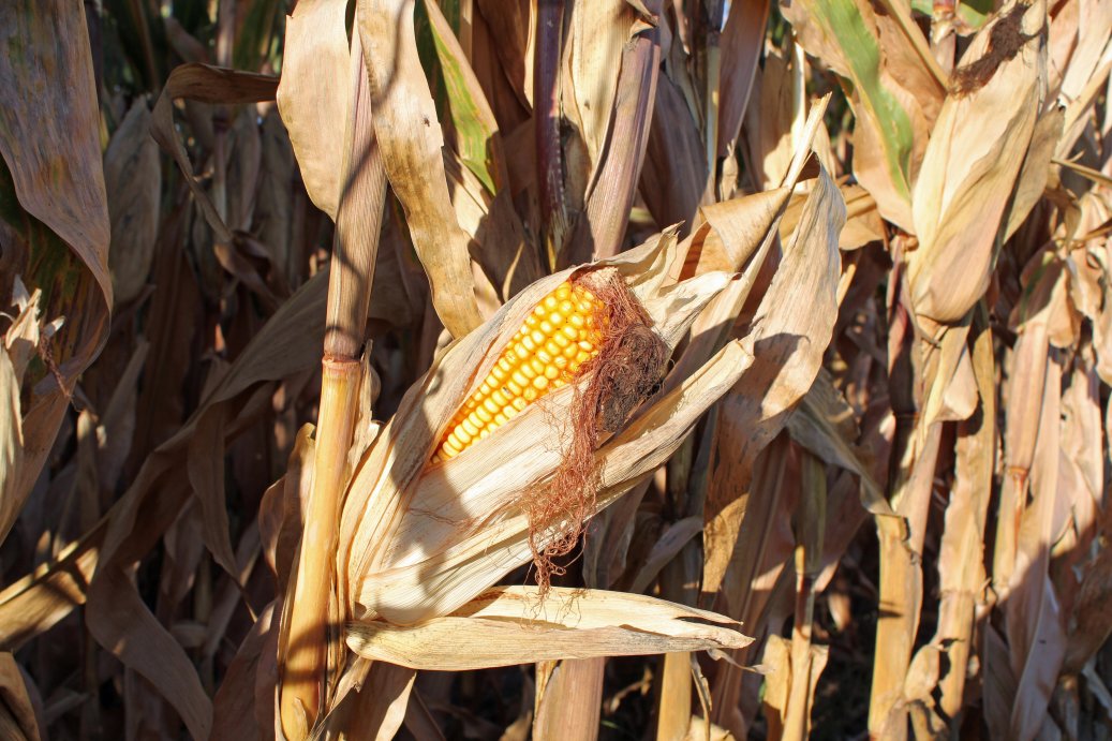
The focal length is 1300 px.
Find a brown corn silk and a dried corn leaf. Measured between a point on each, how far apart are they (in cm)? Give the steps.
Brown corn silk: pixel (597, 406), depth ≈ 60.1 cm
Dried corn leaf: pixel (781, 358), depth ≈ 73.8 cm
Gap in the image plane ≈ 11.1 cm
Depth gap = 73.8 - 60.1 = 13.7 cm
Distance = √(gap in the image plane² + depth gap²) = √(11.1² + 13.7²) = 17.6 cm
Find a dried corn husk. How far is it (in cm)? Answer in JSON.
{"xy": [485, 485], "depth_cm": 61.9}
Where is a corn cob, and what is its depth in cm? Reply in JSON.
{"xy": [531, 366], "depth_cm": 60.2}
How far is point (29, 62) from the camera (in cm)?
62.7
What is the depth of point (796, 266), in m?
0.715
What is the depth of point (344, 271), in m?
0.602
